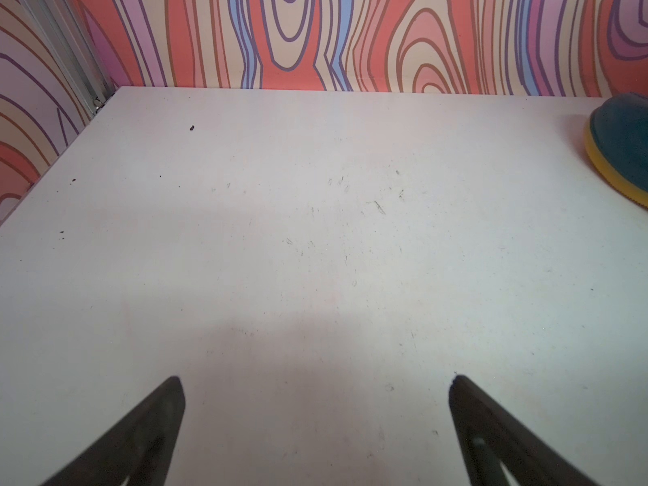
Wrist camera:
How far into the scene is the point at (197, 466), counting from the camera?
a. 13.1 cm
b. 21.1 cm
a

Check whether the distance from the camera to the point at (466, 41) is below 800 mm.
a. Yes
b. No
a

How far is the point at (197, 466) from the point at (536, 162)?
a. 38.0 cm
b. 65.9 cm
a

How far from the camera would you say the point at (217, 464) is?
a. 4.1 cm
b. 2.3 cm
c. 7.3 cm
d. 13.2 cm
d

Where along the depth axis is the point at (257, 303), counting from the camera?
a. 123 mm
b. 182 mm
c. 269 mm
b

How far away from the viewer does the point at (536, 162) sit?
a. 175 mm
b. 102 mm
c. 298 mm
c

